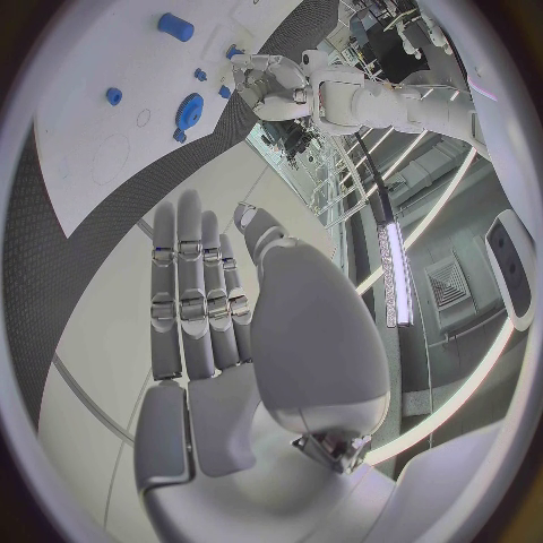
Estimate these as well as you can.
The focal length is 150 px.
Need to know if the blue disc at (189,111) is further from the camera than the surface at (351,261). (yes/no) No
